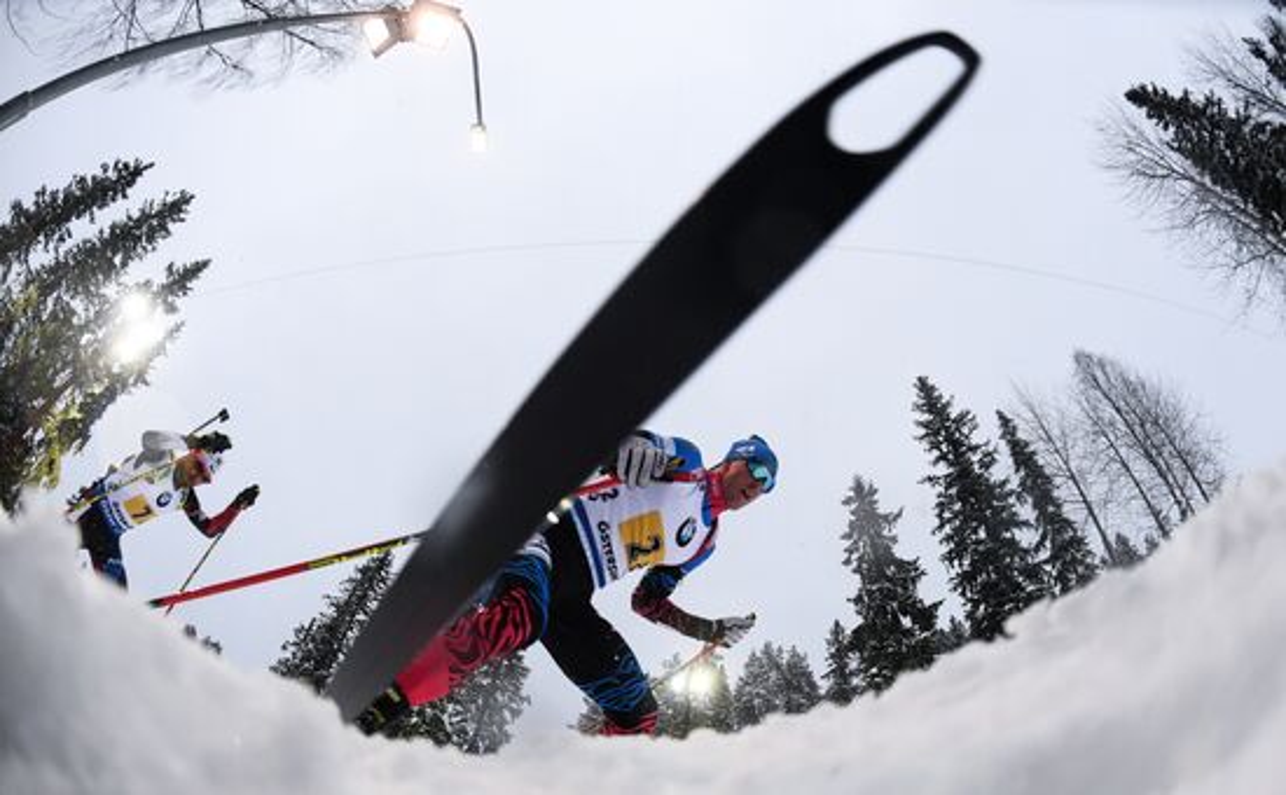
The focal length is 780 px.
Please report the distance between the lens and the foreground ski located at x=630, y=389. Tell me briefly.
The depth of the foreground ski located at x=630, y=389 is 56.4 centimetres.
